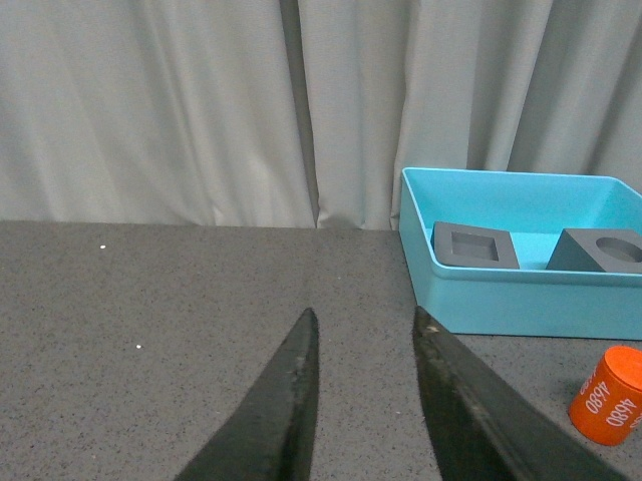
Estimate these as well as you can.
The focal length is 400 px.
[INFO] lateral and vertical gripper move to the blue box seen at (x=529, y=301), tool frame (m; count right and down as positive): (0.210, 0.192)
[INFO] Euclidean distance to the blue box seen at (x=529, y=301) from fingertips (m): 0.382
